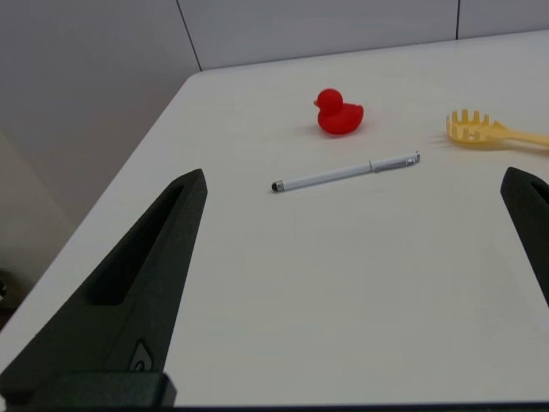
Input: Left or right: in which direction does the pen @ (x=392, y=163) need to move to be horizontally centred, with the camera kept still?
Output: left
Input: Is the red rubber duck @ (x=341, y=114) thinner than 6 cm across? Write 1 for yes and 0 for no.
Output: 1
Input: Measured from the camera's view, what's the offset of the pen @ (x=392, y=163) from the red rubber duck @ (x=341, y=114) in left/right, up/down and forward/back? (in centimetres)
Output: right: 5; down: 6; back: 5
